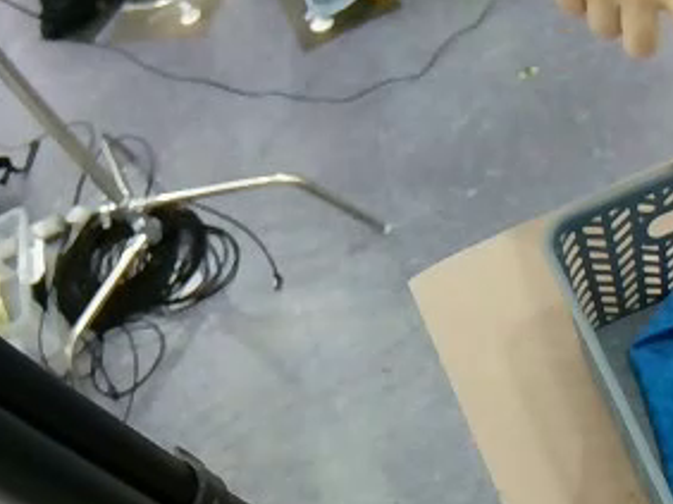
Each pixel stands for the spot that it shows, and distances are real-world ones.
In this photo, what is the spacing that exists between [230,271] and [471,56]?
74.6cm

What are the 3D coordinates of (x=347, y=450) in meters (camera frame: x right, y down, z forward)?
(0.018, 0.362, 1.563)

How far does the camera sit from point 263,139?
6.792ft

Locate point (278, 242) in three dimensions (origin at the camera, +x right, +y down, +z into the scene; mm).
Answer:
(-127, -23, 1884)

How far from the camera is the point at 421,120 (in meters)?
1.931

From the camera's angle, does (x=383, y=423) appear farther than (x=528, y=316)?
Yes

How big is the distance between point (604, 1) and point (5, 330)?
5.637 feet

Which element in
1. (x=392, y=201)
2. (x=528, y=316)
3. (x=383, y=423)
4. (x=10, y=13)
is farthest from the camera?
(x=10, y=13)

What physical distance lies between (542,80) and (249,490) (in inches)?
42.63

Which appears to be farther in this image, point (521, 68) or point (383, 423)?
point (521, 68)

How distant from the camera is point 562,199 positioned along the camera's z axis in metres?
1.693

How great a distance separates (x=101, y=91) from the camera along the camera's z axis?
2.426 meters

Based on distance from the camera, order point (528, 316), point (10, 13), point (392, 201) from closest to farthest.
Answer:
point (528, 316) < point (392, 201) < point (10, 13)

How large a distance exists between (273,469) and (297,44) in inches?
44.84

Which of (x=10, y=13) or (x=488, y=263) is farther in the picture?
(x=10, y=13)

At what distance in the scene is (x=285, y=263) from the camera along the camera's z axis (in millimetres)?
1846

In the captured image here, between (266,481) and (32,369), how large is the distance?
1.410 meters

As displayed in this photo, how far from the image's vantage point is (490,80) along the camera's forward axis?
193.1 centimetres

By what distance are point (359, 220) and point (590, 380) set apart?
1.298 metres

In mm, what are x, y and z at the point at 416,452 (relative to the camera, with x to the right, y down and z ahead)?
(142, 356, 1511)

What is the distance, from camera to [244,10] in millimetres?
2387

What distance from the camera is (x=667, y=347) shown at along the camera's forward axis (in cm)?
52.6

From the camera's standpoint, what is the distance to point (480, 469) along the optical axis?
145.3cm
